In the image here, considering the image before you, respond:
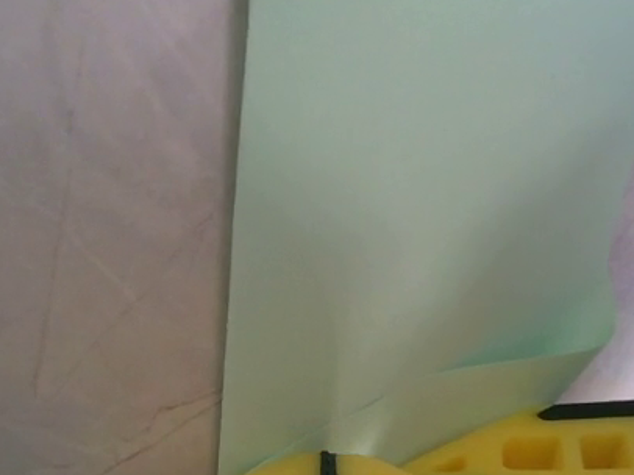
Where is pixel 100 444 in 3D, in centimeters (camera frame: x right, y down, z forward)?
(-2.5, 2.4, 7.0)

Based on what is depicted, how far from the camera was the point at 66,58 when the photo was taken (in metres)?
0.054

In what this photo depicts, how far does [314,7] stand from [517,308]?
7.4cm

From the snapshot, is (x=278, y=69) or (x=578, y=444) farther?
(x=578, y=444)

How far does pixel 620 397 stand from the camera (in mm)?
174

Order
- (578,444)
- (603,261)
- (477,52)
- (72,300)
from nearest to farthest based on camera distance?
(72,300)
(477,52)
(578,444)
(603,261)

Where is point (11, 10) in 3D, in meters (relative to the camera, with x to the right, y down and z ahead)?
(-0.025, -0.018, 0.050)

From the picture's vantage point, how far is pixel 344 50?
0.235 ft

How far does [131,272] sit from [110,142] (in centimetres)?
1.4

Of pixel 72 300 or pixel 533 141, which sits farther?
pixel 533 141

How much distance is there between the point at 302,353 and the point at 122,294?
1.14 inches

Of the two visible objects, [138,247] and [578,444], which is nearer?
[138,247]

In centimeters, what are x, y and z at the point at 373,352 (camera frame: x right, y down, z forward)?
(0.9, 1.8, 9.4)

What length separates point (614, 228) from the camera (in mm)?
131

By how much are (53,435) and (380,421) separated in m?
0.053

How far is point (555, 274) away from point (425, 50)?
0.202 ft

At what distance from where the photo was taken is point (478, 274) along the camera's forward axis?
0.104m

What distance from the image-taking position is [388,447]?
0.105m

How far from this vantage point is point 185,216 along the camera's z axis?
0.066 m

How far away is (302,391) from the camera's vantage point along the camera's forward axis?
0.286 feet

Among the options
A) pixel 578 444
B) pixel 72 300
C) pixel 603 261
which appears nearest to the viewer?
pixel 72 300

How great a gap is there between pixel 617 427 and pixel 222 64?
0.309 feet

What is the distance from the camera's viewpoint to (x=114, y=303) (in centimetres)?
6.5
